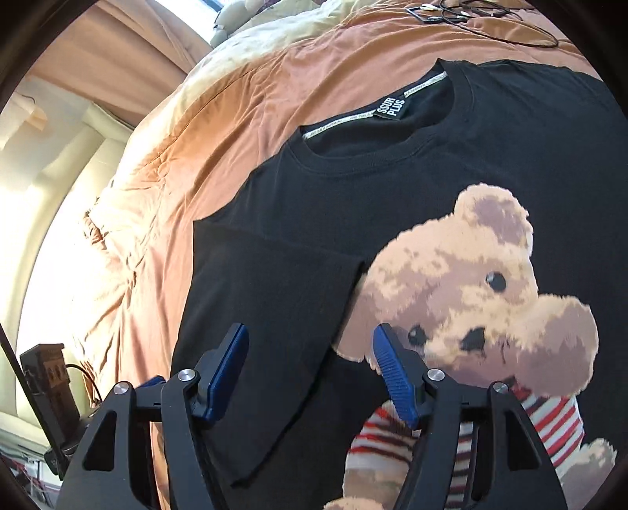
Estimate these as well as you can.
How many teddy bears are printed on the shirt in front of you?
One teddy bear
Looking at this photo, is the surface at (240, 187) farther from the camera than the collar @ (376, 130)? Format: JSON
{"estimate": true}
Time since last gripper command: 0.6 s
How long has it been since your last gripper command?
It has been 0.6 s since my last gripper command.
For the folded-in sleeve @ (274, 297) and the surface at (164, 387), whose distance to the camera is larger? Format: JSON
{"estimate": "folded-in sleeve @ (274, 297)"}
In this picture, how far from the camera is the surface at (215, 345)? (Unit: millimetres) Format: JSON
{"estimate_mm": 211}
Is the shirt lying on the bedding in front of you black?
Yes, it is black.
Report the depth value at the surface at (519, 235). (Unit: millimetres) Format: JSON
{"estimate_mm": 98}
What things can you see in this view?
I can see a black shirt with a teddy bear print, orange bedding, some dark cables and black gripper fingers with blue pads.
